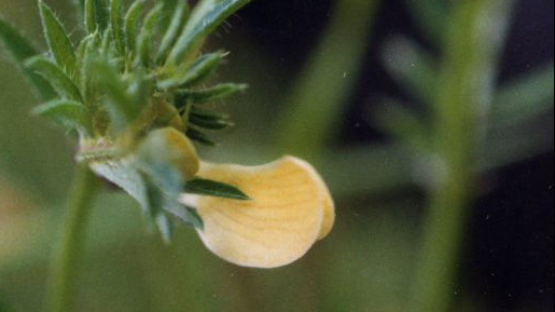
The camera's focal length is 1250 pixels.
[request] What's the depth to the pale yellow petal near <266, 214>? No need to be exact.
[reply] 10 cm.
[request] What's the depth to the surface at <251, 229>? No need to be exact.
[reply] 10 cm.
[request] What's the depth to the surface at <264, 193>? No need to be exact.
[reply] 10 cm.
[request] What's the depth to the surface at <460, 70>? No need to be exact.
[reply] 15 cm.
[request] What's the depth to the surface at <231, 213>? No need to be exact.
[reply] 10 cm.
